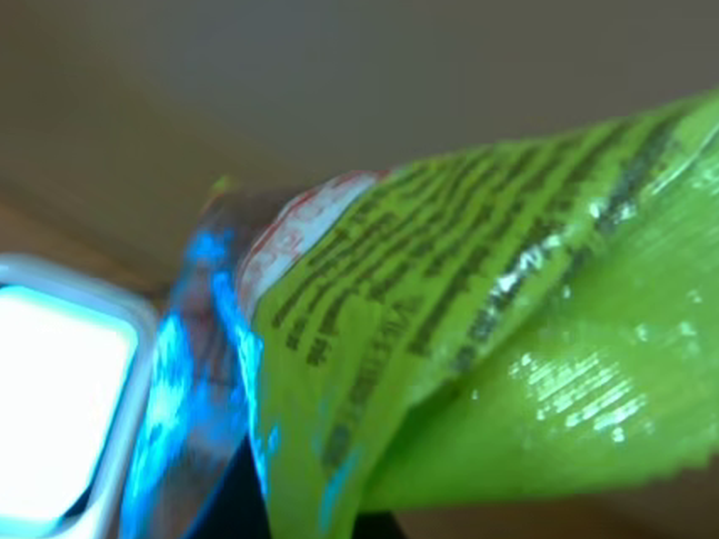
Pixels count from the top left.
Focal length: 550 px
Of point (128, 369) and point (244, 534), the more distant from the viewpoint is point (128, 369).
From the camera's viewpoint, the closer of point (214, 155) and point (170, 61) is point (170, 61).
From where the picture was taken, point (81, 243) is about 31.5cm away.
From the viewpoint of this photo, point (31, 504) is 19.1cm away.
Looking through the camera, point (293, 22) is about 20.2cm away.
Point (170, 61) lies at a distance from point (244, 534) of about 20.8cm.
